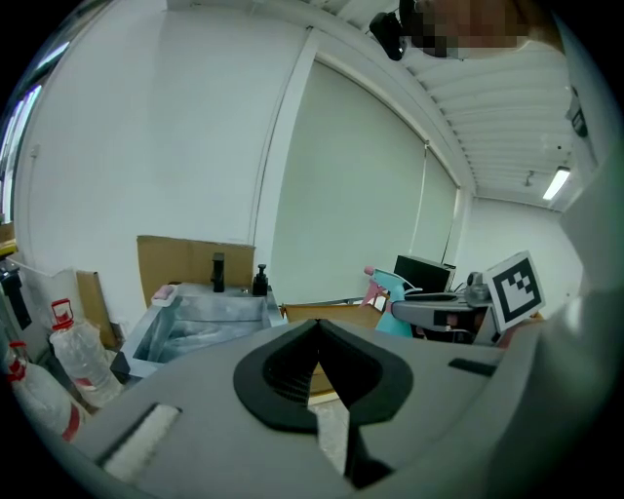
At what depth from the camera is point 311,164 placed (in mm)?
893

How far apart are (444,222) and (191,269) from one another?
3354mm

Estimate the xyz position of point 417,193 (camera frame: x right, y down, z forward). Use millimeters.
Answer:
(1276, -681, 1523)

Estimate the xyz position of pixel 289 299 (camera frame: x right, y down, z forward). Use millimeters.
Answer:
(-185, 385, 1070)

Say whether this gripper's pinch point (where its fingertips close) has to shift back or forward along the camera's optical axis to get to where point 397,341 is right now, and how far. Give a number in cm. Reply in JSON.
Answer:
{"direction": "back", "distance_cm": 4.4}

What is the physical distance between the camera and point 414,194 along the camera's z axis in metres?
1.497

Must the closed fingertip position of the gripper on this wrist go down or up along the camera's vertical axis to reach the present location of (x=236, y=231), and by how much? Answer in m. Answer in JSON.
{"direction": "up", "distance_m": 0.139}

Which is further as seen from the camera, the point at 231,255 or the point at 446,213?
the point at 446,213

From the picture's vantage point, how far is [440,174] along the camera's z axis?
1760 millimetres

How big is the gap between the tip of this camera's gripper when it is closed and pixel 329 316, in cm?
80.1

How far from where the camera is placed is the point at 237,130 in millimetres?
550

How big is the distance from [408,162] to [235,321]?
6.712ft

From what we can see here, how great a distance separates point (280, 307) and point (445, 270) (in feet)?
3.533

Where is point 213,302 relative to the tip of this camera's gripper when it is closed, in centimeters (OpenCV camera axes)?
(-43.2, 17.4, 42.1)

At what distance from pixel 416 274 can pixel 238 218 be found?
47.40 inches

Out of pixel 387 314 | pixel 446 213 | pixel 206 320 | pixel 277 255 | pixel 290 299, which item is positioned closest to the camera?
pixel 387 314

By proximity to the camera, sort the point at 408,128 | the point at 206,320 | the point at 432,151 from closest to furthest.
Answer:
the point at 206,320 < the point at 408,128 < the point at 432,151

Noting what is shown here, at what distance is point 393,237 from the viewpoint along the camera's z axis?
1.462 m

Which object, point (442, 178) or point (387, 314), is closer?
point (387, 314)

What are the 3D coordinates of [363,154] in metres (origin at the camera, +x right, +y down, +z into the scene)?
(0.405, -0.774, 1.050)

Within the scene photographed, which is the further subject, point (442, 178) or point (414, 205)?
point (442, 178)

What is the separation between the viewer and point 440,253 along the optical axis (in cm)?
230.7

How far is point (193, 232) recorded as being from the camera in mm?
576

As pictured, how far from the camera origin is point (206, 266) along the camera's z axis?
605mm

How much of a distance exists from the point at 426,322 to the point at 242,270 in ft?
2.389

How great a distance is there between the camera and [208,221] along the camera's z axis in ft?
1.965

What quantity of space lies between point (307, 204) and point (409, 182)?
51.20 inches
